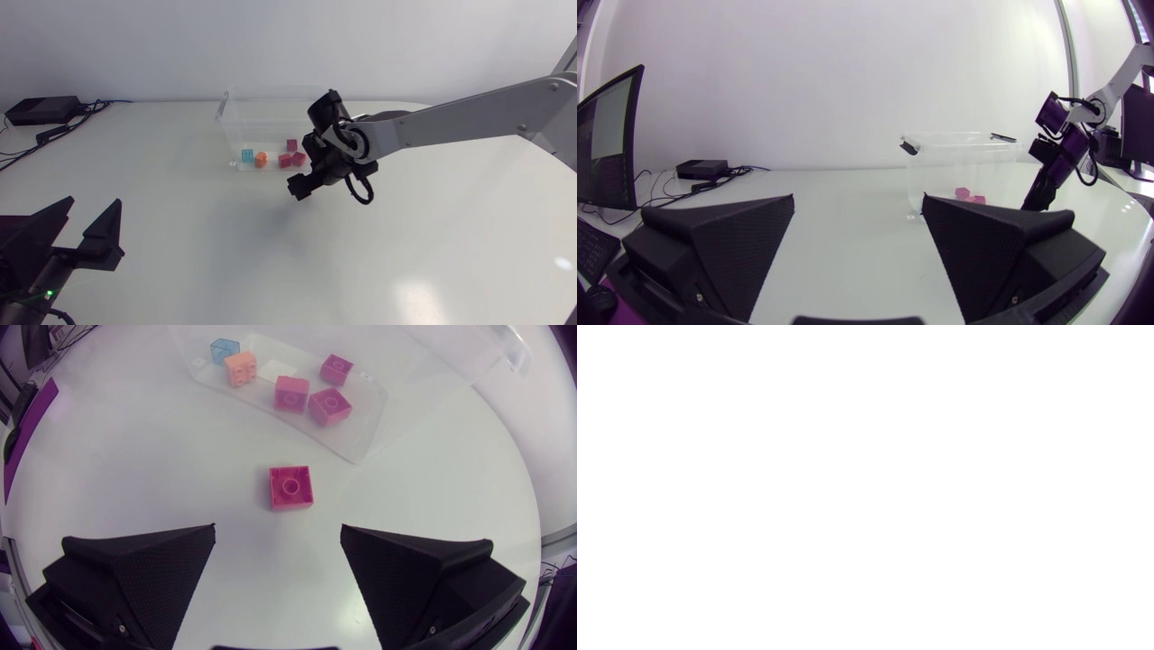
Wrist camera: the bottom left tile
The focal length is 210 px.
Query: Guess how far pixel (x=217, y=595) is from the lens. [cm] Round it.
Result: 14
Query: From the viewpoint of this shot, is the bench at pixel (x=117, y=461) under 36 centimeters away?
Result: Yep
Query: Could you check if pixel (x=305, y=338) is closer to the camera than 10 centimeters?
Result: Nope
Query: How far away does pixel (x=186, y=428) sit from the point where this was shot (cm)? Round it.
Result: 20
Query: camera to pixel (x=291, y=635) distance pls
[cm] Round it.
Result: 14
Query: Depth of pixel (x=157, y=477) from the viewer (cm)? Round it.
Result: 18
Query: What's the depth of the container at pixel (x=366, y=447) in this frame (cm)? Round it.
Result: 20
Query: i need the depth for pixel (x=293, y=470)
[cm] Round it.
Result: 17
